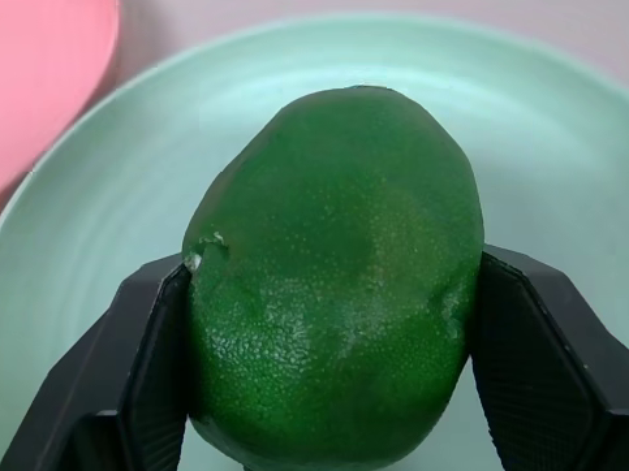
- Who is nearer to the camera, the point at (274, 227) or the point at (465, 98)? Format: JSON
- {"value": "point at (274, 227)"}
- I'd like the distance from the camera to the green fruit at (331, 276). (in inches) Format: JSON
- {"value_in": 2.9}
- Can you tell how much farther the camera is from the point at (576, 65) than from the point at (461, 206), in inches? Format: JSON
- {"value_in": 2.9}
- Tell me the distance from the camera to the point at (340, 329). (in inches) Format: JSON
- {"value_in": 2.8}
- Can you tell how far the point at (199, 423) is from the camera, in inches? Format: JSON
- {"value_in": 3.1}
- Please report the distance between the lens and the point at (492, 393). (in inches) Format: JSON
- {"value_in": 3.3}
